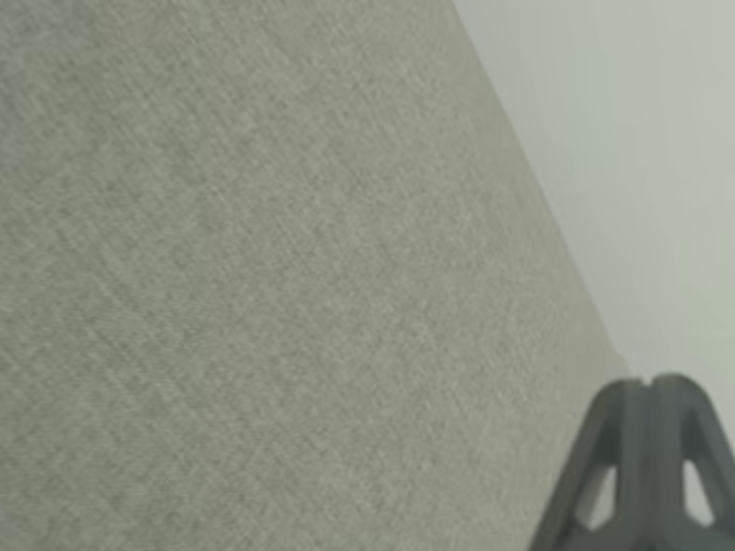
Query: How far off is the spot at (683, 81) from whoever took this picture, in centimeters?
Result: 57.2
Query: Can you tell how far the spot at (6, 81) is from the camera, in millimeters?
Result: 204
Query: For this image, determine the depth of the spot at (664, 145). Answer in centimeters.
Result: 59.7
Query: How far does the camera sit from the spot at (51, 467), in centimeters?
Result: 19.0
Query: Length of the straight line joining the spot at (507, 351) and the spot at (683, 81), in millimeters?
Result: 311
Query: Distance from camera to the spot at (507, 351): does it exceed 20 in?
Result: no
